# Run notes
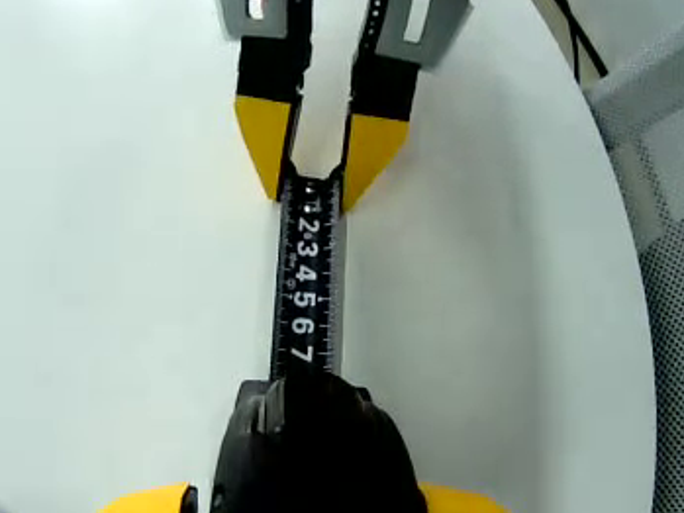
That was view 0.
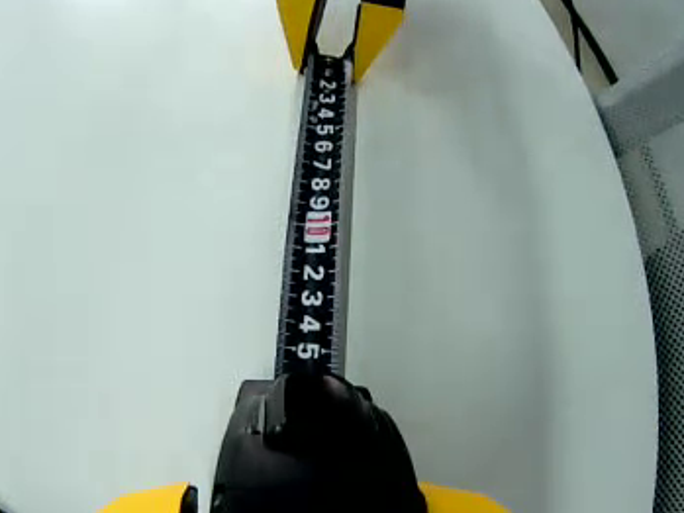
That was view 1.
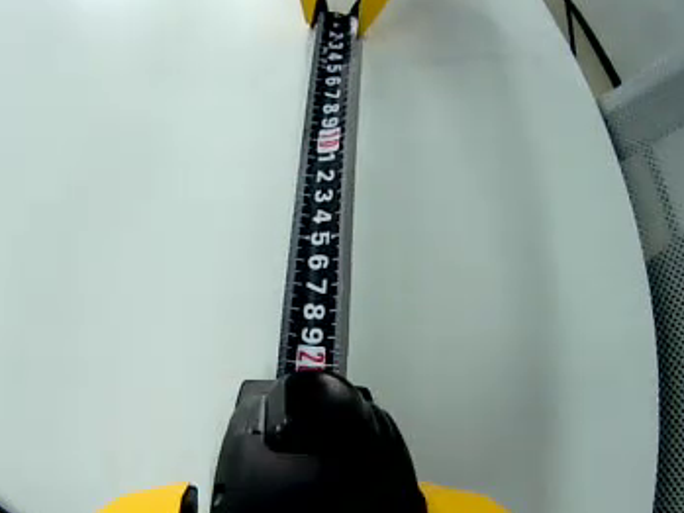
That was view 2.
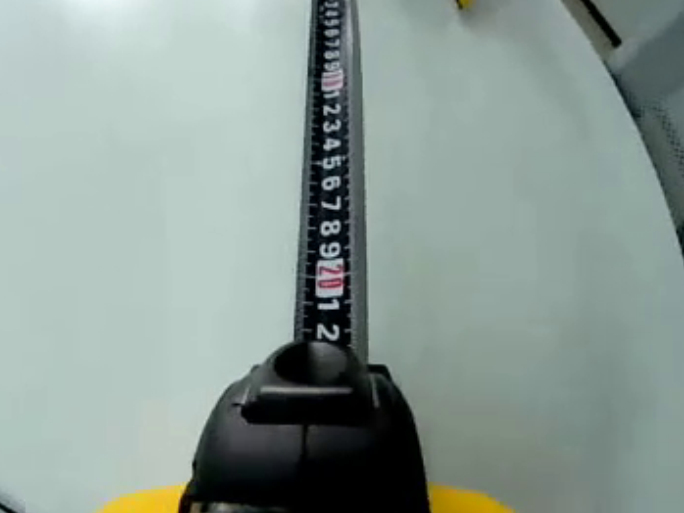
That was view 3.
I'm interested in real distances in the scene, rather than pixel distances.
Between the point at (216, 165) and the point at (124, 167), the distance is 4.8 cm.
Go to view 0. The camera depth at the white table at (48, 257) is 15.1 cm.
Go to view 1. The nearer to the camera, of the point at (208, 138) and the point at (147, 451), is the point at (147, 451).
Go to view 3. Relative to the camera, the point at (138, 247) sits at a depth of 15.7 cm.
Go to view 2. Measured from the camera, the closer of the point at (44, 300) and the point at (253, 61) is the point at (44, 300).
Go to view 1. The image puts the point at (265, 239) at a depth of 16.8 cm.
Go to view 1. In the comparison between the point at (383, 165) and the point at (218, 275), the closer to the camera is the point at (218, 275).
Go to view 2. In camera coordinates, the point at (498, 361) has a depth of 16.1 cm.
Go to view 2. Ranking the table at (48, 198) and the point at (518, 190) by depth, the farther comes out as the point at (518, 190).
